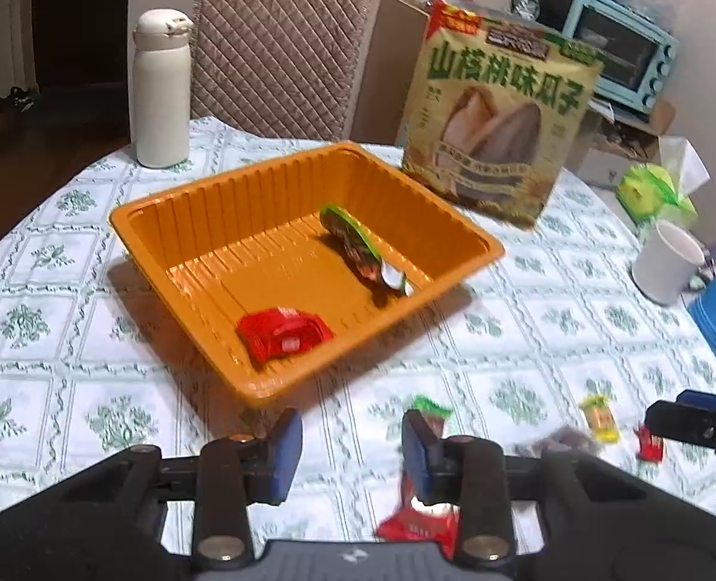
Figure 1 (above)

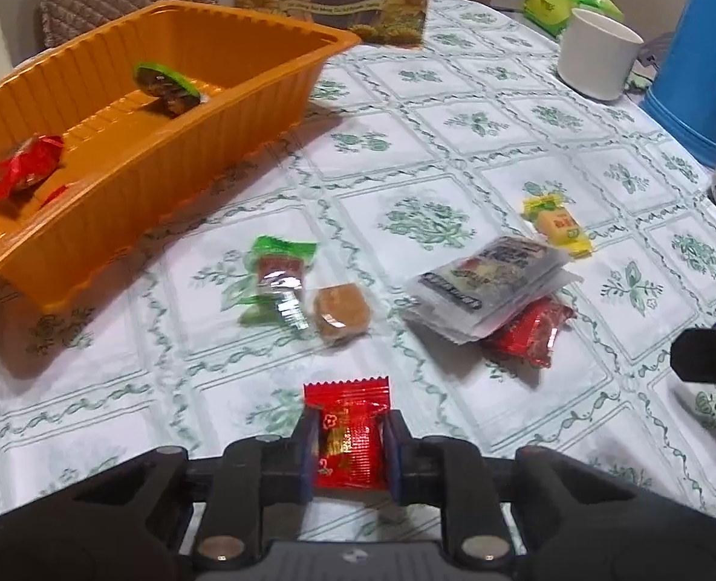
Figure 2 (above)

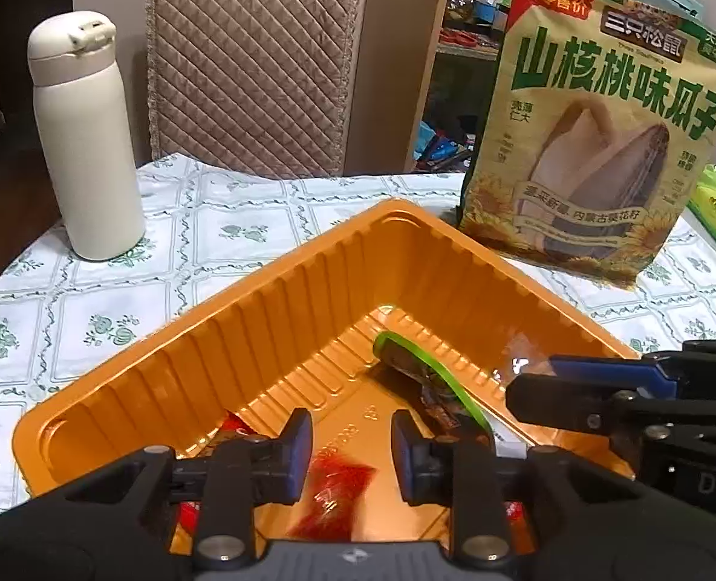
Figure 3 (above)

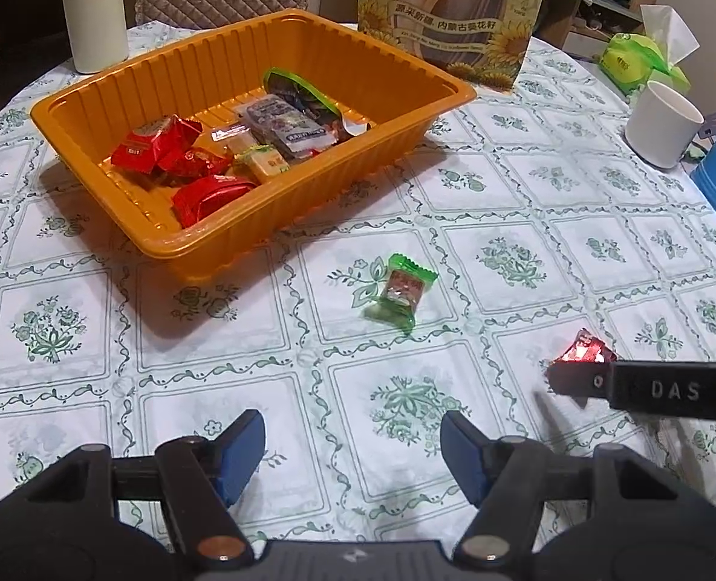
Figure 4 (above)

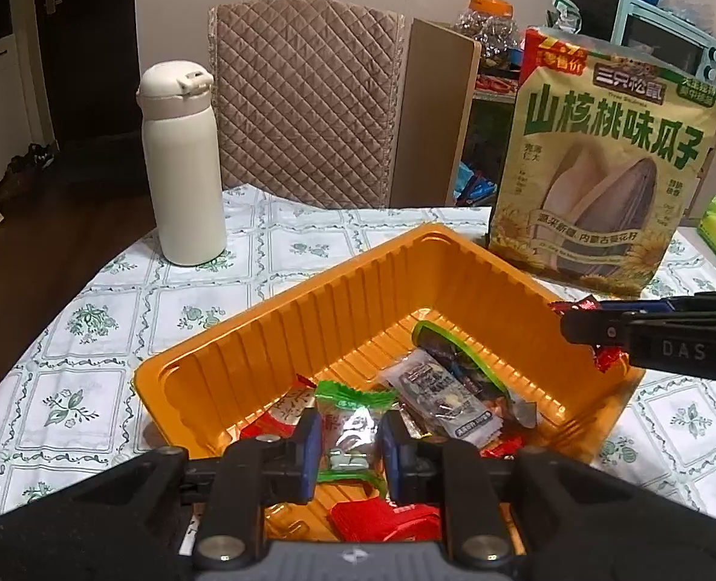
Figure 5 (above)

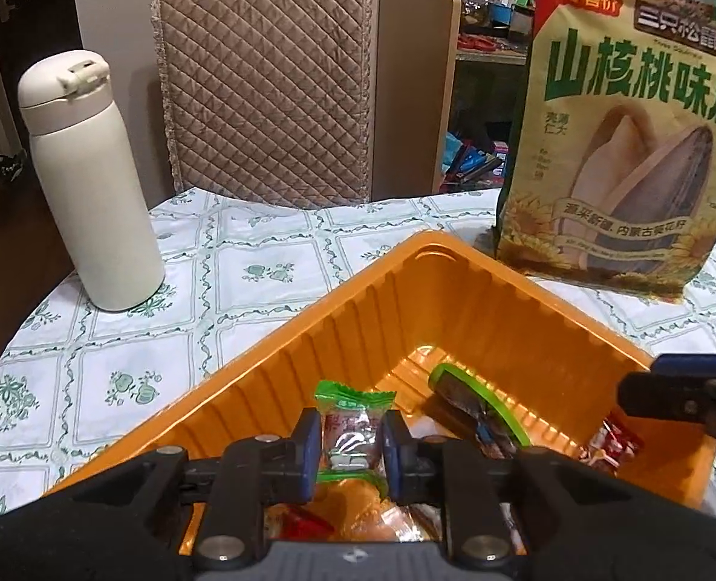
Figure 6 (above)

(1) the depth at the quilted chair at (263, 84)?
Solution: 32.9 inches.
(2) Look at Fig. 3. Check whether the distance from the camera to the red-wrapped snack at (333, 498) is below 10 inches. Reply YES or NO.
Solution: YES.
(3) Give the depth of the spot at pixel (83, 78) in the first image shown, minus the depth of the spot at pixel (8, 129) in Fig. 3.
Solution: 13.1 inches.
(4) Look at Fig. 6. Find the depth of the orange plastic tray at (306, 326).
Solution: 8.5 inches.
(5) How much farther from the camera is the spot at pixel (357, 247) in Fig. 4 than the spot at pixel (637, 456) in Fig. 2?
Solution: 4.6 inches.
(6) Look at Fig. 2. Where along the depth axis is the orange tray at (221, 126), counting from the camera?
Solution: 8.8 inches.
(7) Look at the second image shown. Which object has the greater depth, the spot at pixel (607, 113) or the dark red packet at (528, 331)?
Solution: The spot at pixel (607, 113).
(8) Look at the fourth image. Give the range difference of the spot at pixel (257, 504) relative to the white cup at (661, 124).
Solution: -8.5 inches.
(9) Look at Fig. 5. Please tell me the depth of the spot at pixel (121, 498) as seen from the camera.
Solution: 2.9 inches.
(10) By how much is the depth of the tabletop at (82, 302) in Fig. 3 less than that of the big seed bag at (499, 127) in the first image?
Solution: 7.3 inches.
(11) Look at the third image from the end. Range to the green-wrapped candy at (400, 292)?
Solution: 10.1 inches.
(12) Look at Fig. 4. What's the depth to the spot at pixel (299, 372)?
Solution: 9.1 inches.
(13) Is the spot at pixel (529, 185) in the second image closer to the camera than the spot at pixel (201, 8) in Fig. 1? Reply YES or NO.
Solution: YES.
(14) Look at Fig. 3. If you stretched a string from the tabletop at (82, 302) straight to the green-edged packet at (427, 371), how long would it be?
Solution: 9.6 inches.
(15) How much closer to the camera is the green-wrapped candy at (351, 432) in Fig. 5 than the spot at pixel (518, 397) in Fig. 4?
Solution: 3.9 inches.
